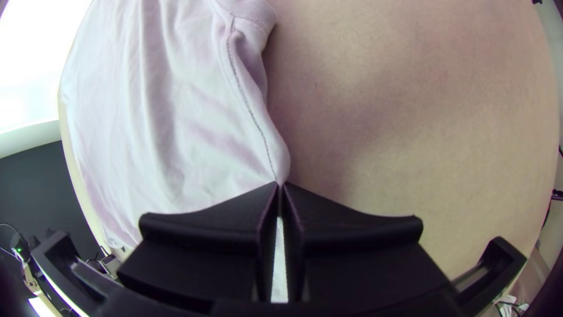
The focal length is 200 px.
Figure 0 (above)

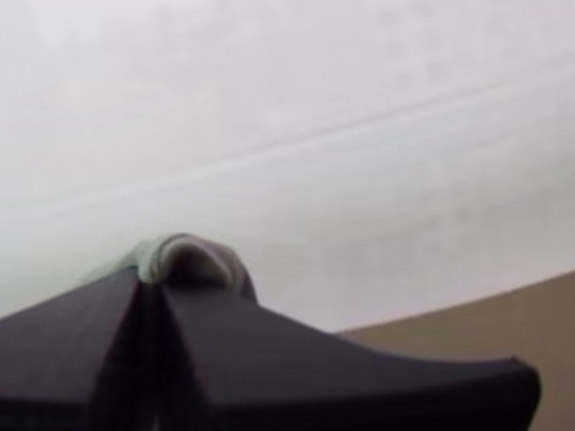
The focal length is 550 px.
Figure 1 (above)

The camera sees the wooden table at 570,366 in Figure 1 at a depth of 47.0 centimeters.
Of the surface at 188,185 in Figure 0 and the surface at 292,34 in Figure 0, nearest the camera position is the surface at 292,34 in Figure 0.
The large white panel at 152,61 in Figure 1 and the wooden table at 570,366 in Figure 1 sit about 53.5 centimeters from each other.
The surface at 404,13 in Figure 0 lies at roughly 8.7 centimeters from the camera.
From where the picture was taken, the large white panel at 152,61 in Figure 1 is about 56.1 centimeters away.
